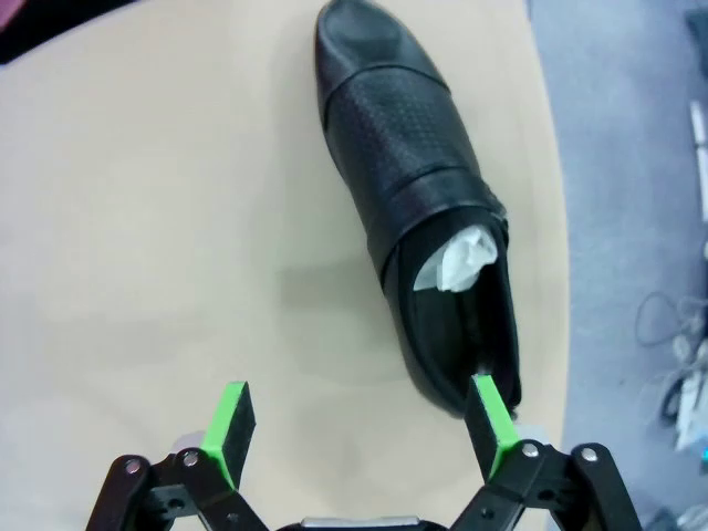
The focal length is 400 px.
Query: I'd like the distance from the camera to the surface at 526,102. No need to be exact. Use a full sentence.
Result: The surface at 526,102 lies at roughly 27 centimetres from the camera.
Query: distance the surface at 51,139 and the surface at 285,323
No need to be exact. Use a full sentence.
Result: The Euclidean distance from the surface at 51,139 to the surface at 285,323 measures 24 centimetres.
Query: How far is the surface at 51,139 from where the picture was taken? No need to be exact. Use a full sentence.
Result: Along the camera's viewing axis, the surface at 51,139 is 23 centimetres out.
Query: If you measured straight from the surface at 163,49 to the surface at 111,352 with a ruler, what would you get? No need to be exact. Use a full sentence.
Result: The distance from the surface at 163,49 to the surface at 111,352 is 23 centimetres.
